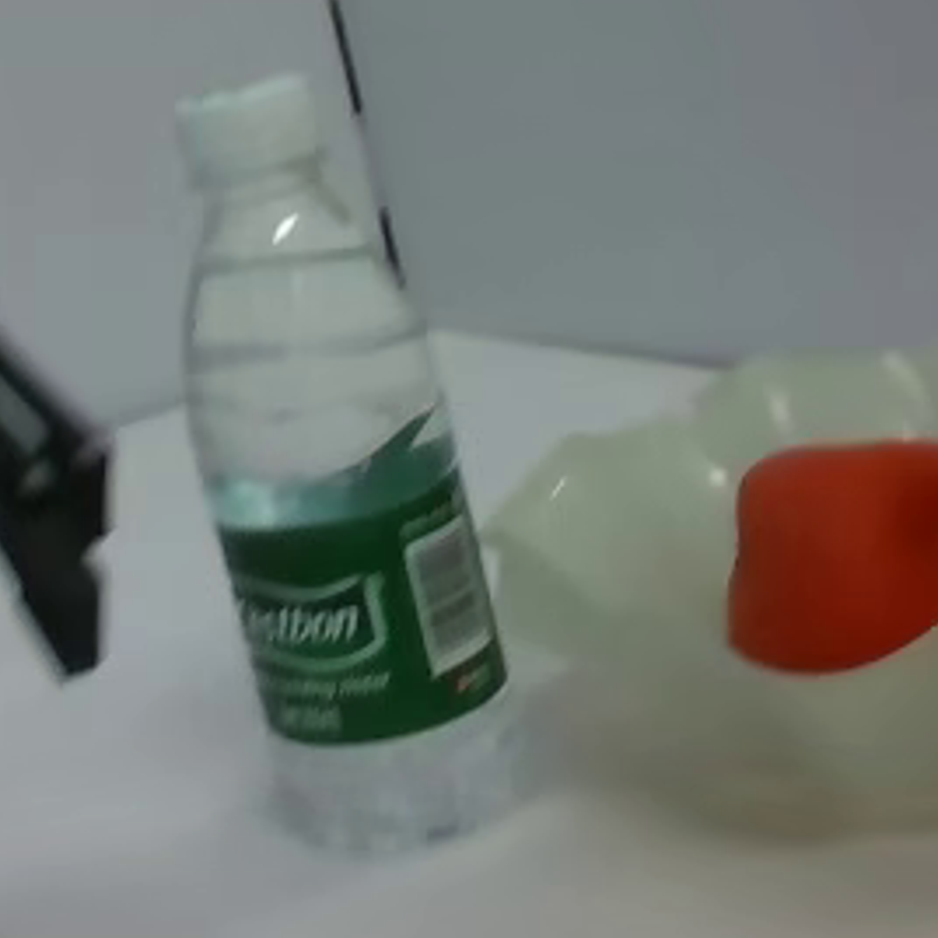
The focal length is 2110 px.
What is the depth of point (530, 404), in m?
0.836
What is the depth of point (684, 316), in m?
0.834
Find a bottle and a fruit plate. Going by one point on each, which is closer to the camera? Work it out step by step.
Bottle: pixel (341, 516), depth ≈ 46.4 cm
Fruit plate: pixel (624, 516), depth ≈ 55.1 cm
Comparison: 46.4 < 55.1
Closer: bottle
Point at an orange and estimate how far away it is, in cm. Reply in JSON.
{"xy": [904, 554], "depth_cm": 45.9}
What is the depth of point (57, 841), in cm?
53.2
